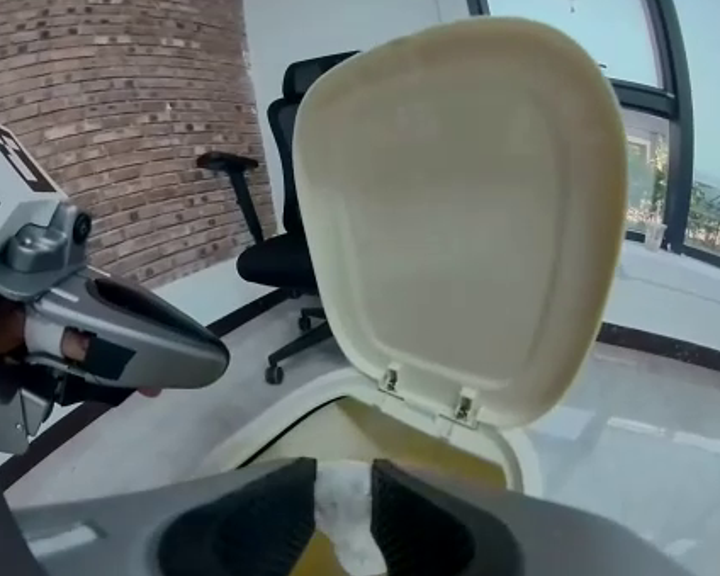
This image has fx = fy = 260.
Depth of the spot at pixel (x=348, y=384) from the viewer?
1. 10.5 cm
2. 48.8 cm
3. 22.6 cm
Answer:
3
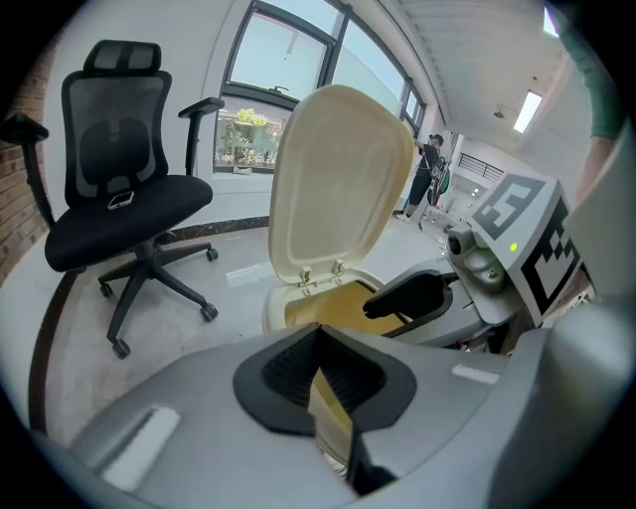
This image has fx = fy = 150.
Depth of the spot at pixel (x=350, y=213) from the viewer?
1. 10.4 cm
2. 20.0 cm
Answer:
2
